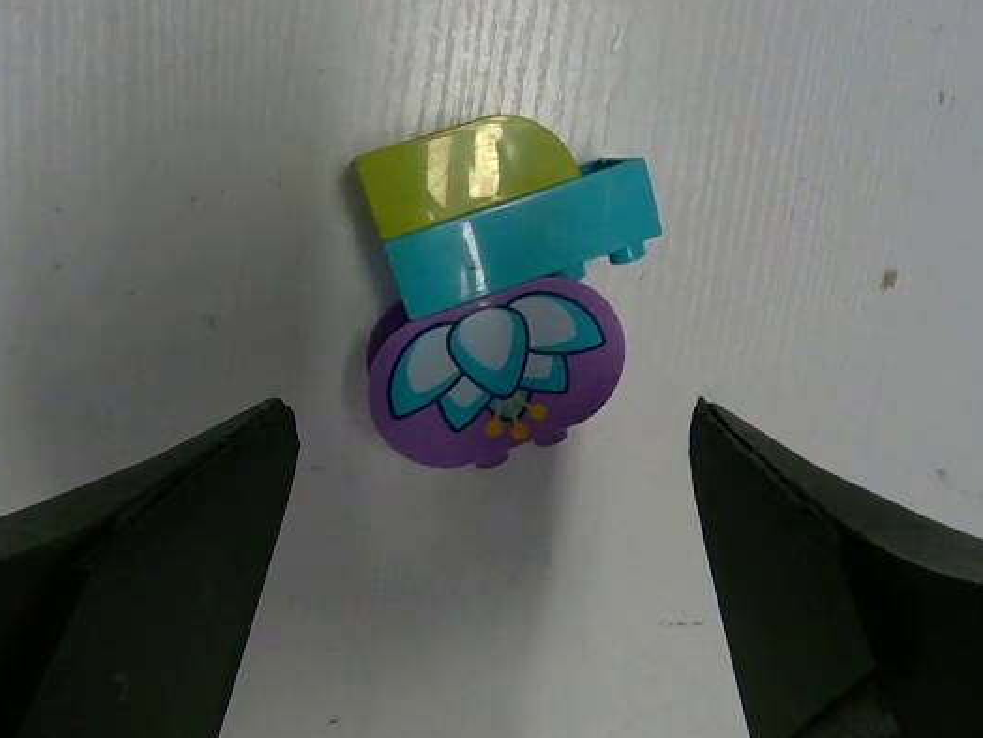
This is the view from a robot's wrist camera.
Which way along the image's horizontal axis does the lime-green lego at [432, 179] need to go to meet the teal-blue lego at [603, 213]? Reply with left or right.
Right
Is the lime-green lego at [432, 179] broader than 3.2 cm?
No
